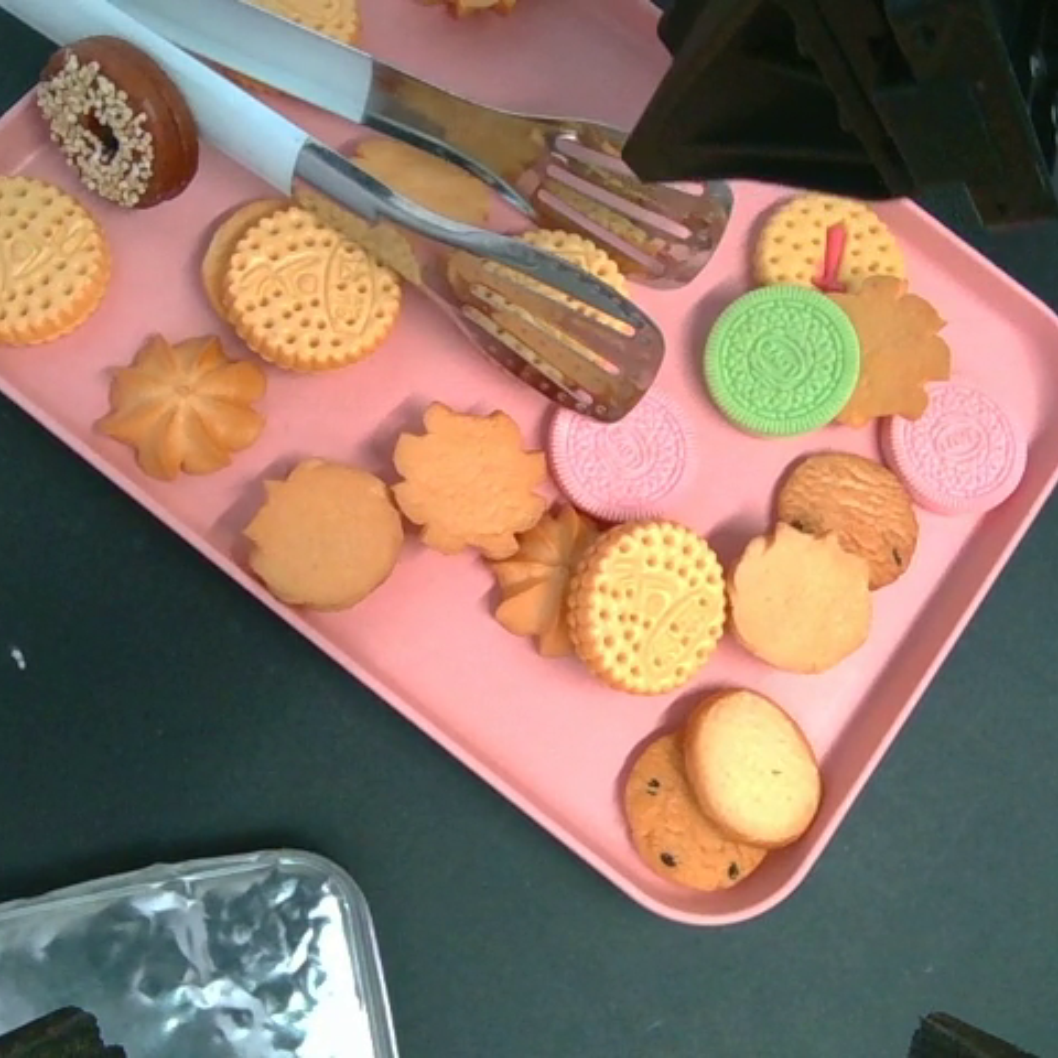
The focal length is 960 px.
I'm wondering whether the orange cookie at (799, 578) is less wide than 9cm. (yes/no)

Yes.

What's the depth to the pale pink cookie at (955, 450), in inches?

About 11.3in.

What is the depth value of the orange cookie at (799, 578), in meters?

About 0.263m.

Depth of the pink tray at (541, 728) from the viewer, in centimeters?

About 26.4cm.

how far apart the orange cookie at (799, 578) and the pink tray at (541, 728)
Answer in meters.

About 0.082m.

